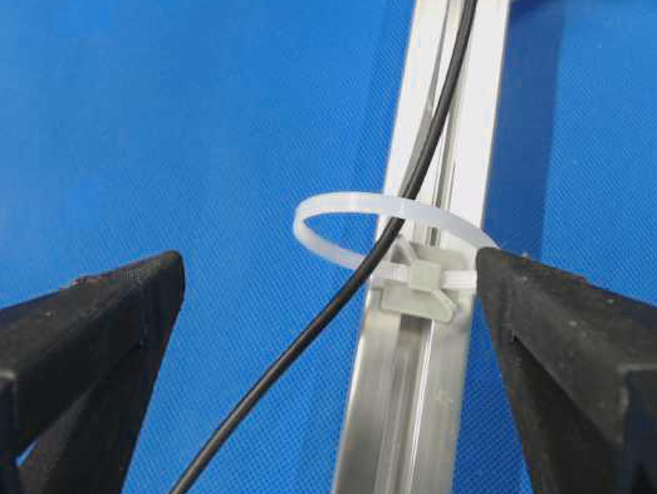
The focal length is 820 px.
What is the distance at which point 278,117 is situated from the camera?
272mm

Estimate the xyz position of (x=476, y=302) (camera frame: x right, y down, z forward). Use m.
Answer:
(0.045, 0.017, 0.247)

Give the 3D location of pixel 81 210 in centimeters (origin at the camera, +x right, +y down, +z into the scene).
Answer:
(-7.9, -1.2, 26.0)

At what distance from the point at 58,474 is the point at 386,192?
0.437 ft

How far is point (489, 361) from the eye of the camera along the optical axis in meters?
0.242

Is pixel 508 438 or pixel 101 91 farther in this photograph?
pixel 101 91

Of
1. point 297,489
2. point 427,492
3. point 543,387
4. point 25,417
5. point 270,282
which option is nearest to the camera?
point 25,417

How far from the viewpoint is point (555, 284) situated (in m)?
0.125

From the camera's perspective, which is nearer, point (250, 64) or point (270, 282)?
point (270, 282)

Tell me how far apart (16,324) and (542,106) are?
0.208m

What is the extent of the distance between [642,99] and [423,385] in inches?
5.24

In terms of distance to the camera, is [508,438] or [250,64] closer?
[508,438]

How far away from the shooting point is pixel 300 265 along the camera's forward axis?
0.253 metres

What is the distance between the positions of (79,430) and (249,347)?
0.120 m

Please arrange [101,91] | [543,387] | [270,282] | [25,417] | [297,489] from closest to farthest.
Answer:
[25,417] < [543,387] < [297,489] < [270,282] < [101,91]

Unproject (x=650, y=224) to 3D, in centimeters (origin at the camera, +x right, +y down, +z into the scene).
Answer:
(10.2, -0.7, 25.8)

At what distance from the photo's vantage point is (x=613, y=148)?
10.53 inches

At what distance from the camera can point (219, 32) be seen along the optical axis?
0.932ft

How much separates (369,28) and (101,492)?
20.5 cm

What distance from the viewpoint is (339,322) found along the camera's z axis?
0.247 meters

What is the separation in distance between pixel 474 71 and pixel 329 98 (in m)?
0.052

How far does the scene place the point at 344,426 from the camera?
20.9 cm

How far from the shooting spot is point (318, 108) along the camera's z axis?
0.896 ft
